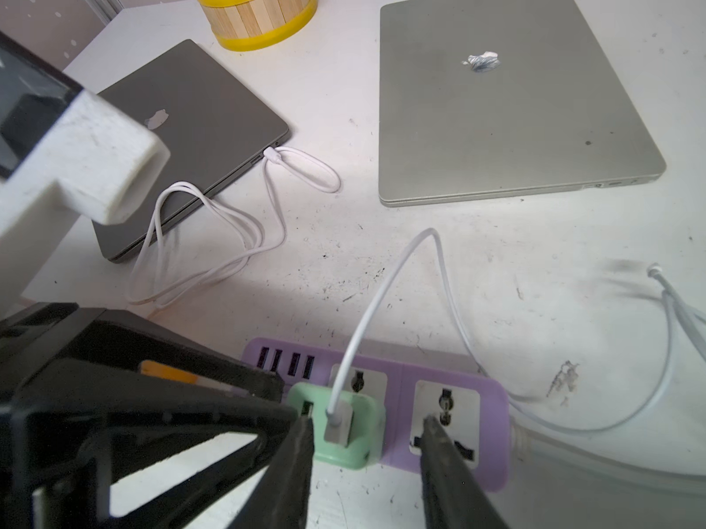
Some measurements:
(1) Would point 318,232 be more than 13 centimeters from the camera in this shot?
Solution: yes
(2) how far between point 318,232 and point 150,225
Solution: 16.6 centimeters
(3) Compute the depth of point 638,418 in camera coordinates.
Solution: 16.2 centimeters
